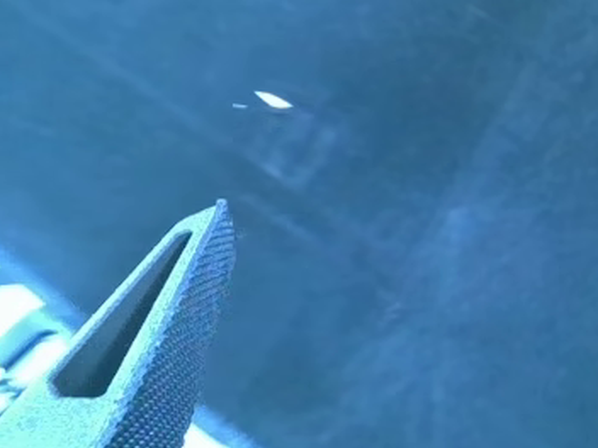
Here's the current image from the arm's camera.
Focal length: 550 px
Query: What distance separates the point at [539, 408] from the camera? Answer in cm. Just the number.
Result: 28.6
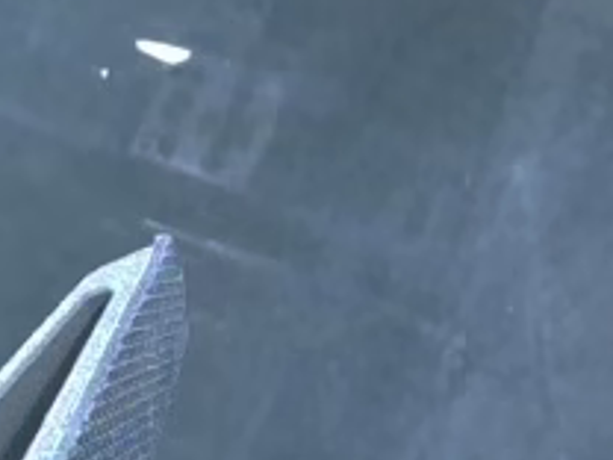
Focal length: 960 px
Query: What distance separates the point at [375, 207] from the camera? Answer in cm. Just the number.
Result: 34.4
